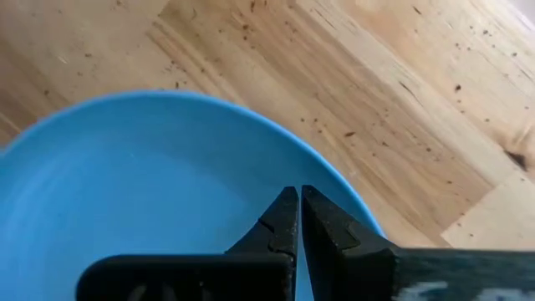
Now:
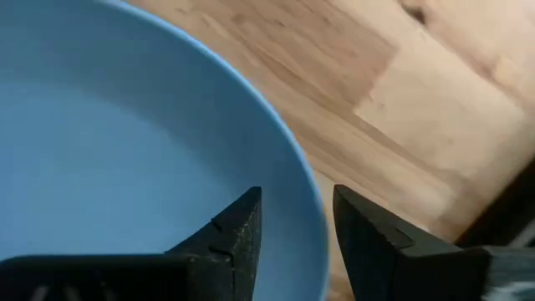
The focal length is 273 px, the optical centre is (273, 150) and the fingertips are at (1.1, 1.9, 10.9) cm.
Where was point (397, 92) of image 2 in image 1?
[487, 225]
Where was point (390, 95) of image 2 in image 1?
[480, 227]
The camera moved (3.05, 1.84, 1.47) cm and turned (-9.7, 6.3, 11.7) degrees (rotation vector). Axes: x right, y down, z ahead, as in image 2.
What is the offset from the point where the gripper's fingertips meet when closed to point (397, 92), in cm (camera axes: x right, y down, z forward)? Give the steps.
Match in image 1: (487, 225)
Lens distortion: small
Corrected for the turn = (487, 225) rotated by (9.7, -6.3, -11.7) degrees = (444, 136)
Disparity in x = 444 − 397 = 47 px
Pixels from centre = 444 − 273 = 171 px
Depth = (focal length × move right − pixels from centre × move ahead) ÷ disparity = (273 × 3.05 − 171 × 1.47) ÷ 47 = (832.65 − 251.37) ÷ 47 = 581.28 ÷ 47 = 12.4 cm
Right of the camera = (x − centre x) × depth ÷ focal length = (397 − 273) × 12.4 ÷ 273 = 5.6 cm
Down from the camera = (y − centre y) × depth ÷ focal length = (92 − 150) × 12.4 ÷ 273 = -2.6 cm
Offset = (right, down, depth) − fingertips = (5.6, -2.6, 12.4) − (1.1, 1.9, 10.9) = (4.5, -4.5, 1.5) cm
Between the fingers? no
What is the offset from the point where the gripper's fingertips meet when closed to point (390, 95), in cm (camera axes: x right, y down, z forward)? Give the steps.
Match in image 1: (480, 227)
Lens distortion: small
Corrected for the turn = (480, 227) rotated by (9.7, -6.3, -11.7) degrees = (439, 139)
Disparity in x = 439 − 390 = 49 px
Pixels from centre = 439 − 273 = 166 px
Depth = (focal length × move right − pixels from centre × move ahead) ÷ disparity = (273 × 3.05 − 166 × 1.47) ÷ 49 = (832.65 − 244.02) ÷ 49 = 588.63 ÷ 49 = 12.0 cm
Right of the camera = (x − centre x) × depth ÷ focal length = (390 − 273) × 12.0 ÷ 273 = 5.1 cm
Down from the camera = (y − centre y) × depth ÷ focal length = (95 − 150) × 12.0 ÷ 273 = -2.4 cm
Offset = (right, down, depth) − fingertips = (5.1, -2.4, 12.0) − (1.1, 1.9, 10.9) = (4.0, -4.3, 1.1) cm
Between the fingers? no
